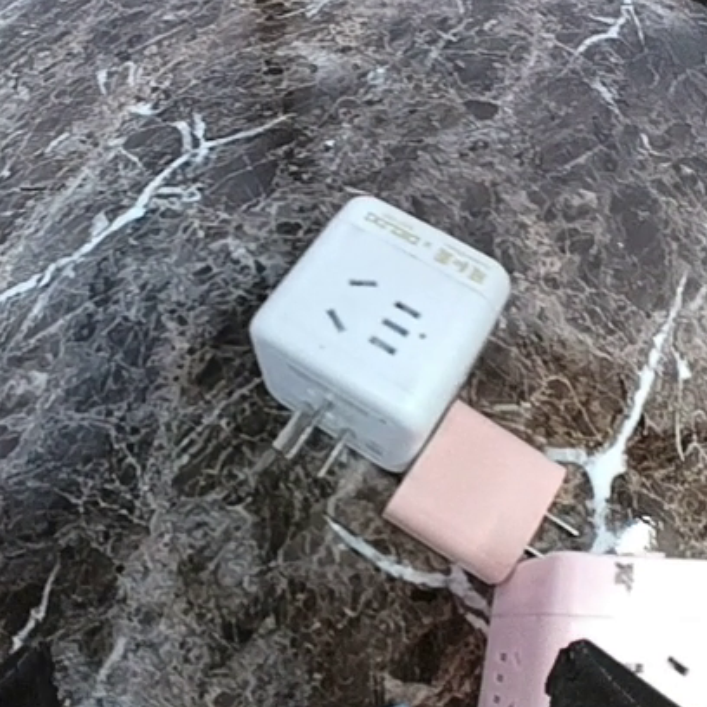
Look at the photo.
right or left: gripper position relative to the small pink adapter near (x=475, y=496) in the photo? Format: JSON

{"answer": "left"}

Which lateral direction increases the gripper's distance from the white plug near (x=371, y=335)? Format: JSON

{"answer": "left"}

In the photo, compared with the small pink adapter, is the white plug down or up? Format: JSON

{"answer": "up"}

